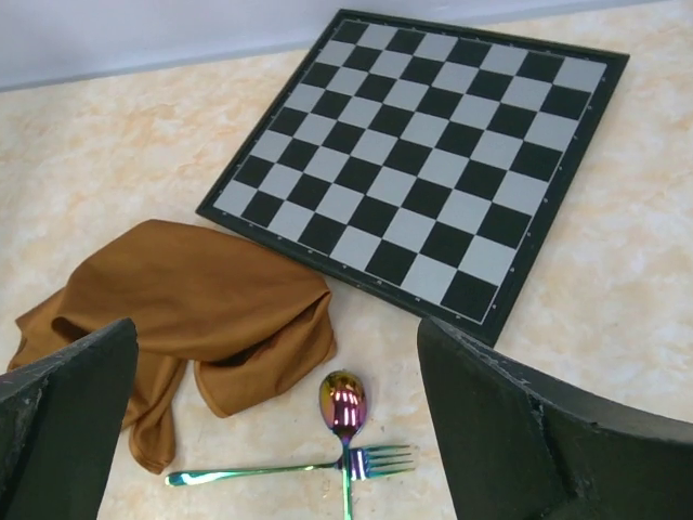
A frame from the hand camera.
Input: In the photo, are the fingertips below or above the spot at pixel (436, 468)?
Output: above
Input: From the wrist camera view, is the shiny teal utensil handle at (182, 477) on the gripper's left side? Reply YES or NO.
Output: YES
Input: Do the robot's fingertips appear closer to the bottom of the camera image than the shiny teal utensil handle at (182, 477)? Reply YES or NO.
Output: NO
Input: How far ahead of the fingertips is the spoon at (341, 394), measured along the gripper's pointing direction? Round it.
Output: approx. 3 inches
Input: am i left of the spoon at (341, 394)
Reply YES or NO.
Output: YES
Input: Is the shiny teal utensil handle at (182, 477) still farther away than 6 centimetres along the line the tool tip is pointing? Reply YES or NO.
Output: NO
